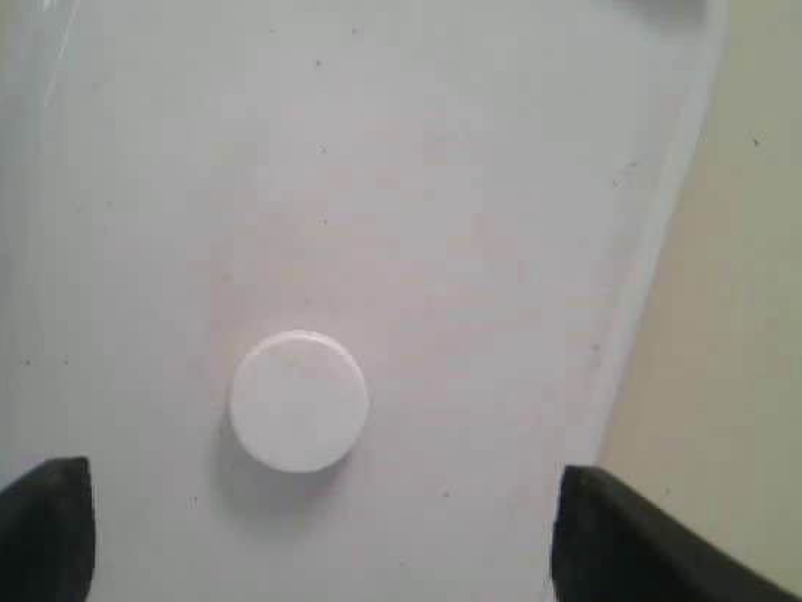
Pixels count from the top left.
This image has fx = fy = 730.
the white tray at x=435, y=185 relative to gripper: Right by 31 millimeters, up by 34 millimeters, forward by 116 millimeters.
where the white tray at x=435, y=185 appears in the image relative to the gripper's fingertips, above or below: Above.
